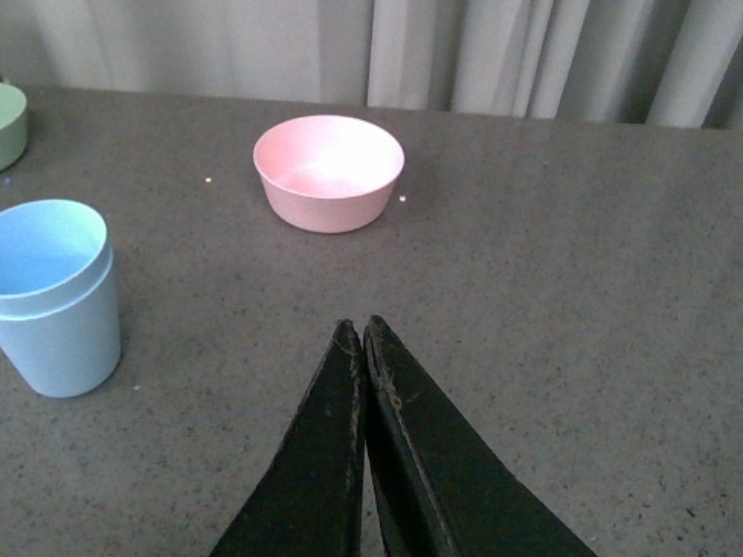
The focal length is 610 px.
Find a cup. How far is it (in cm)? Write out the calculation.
Location: (32, 267)
Endpoints: (11, 208), (95, 386)
Apparent span = sqrt((95 - 11)^2 + (386 - 208)^2) = 197 px
True span: about 11.4 cm
Depth = focal length * true span / apparent span = 610 * 11.4 / 197 = 35.3 cm
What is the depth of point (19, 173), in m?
0.549
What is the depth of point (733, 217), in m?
0.505
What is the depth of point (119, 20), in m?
0.640
